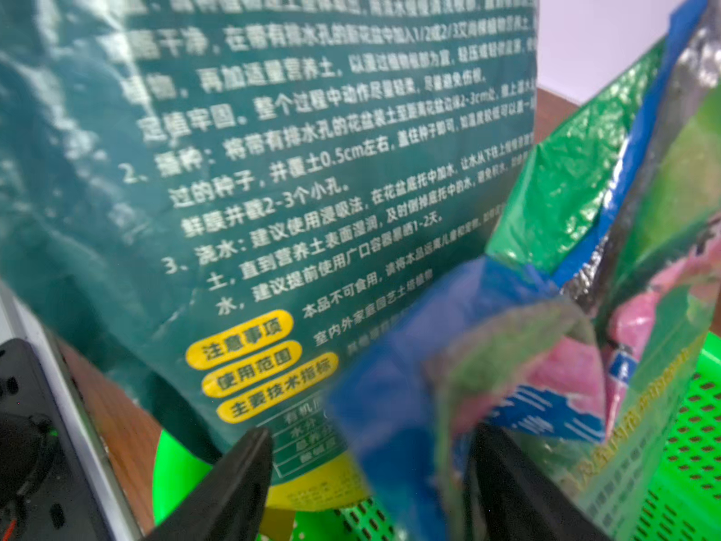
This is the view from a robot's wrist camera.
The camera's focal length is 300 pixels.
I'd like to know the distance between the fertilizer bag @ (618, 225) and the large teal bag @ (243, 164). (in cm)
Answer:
11
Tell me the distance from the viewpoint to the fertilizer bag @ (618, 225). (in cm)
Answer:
9
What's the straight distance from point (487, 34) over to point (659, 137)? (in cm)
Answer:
7
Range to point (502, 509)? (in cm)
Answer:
6
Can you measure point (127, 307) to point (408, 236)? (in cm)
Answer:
9
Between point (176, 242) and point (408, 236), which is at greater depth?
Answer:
point (408, 236)
